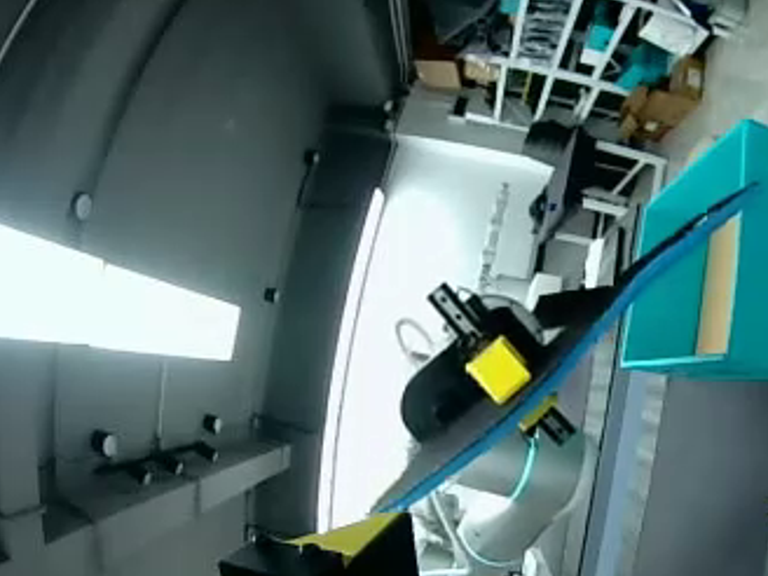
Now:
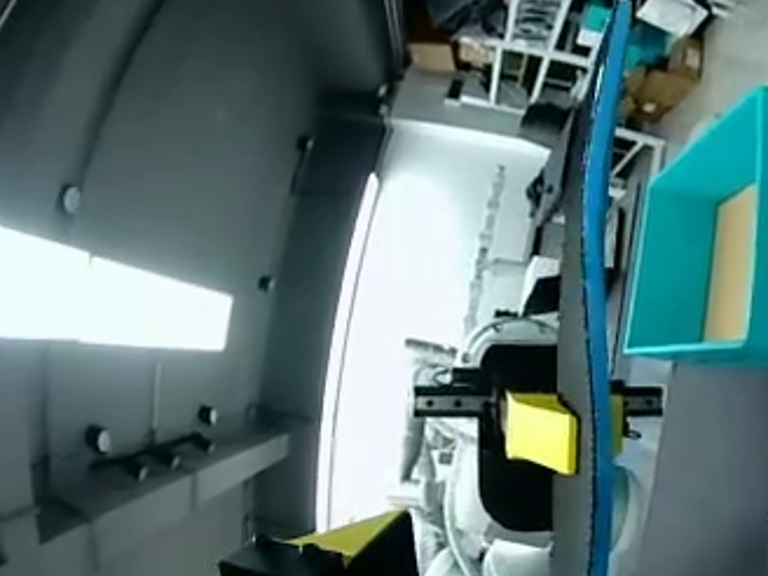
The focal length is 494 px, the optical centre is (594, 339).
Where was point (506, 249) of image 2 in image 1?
[509, 266]
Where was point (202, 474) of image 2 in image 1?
[206, 481]
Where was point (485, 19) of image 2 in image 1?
[491, 38]
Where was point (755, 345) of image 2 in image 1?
[736, 358]
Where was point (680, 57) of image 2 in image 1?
[681, 77]
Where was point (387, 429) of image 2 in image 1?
[387, 441]
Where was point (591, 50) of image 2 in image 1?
[594, 69]
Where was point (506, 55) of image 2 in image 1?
[511, 72]
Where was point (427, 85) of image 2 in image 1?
[432, 101]
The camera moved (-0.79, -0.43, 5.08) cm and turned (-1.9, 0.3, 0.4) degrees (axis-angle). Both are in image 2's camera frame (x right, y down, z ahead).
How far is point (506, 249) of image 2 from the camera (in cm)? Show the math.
Same point in image 1: (509, 266)
Lens distortion: small
With the camera's turn undone = (509, 266) rotated by (1.9, -0.3, -0.4) degrees = (505, 250)
Shift in x = 505 − 506 = -1 px, too small to triangulate
Estimated depth ≈ 482.2 cm
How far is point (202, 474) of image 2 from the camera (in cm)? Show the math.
Same point in image 1: (206, 481)
Lens distortion: too large to triangulate
Estimated depth ≈ 250.6 cm
